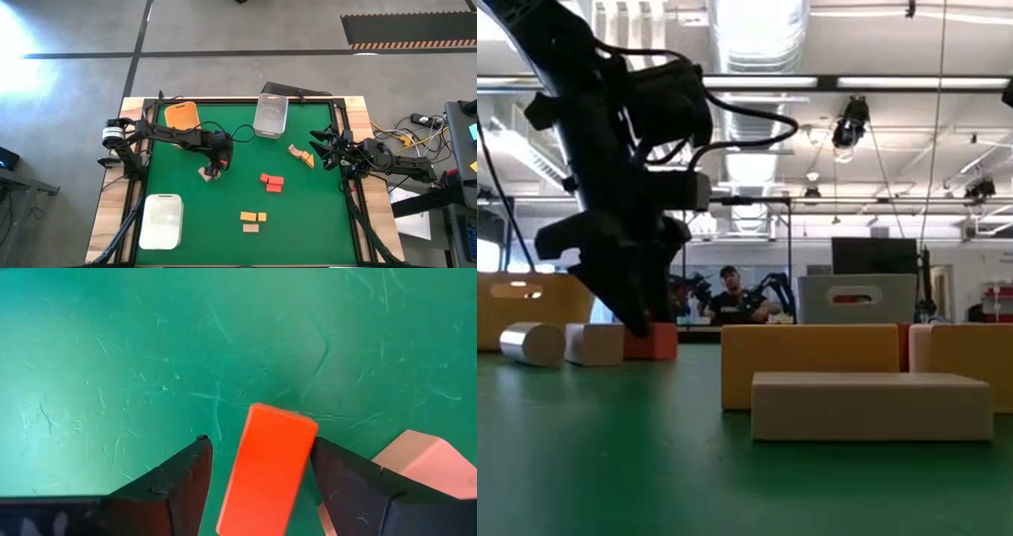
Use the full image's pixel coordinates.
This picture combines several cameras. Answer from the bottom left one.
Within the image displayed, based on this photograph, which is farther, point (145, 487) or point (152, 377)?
point (152, 377)

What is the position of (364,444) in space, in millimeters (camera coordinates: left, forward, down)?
(-63, 123, 20)

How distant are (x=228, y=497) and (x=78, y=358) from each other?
124 mm

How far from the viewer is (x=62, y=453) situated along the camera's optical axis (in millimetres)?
152

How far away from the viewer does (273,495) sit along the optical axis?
102mm

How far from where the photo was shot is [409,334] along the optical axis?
0.384ft

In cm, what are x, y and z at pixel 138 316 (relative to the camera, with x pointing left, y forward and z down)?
(6.0, 14.0, -5.1)

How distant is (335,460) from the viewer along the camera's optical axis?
0.274 feet

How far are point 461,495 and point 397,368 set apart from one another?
0.195 ft

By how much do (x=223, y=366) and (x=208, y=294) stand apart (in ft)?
0.132

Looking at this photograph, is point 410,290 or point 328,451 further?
point 410,290

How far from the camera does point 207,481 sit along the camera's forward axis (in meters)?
0.095

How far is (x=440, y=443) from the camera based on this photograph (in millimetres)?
93

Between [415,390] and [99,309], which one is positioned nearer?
[415,390]

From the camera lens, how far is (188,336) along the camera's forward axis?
0.135m

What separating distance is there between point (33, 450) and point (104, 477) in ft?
0.174

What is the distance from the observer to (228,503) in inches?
4.12
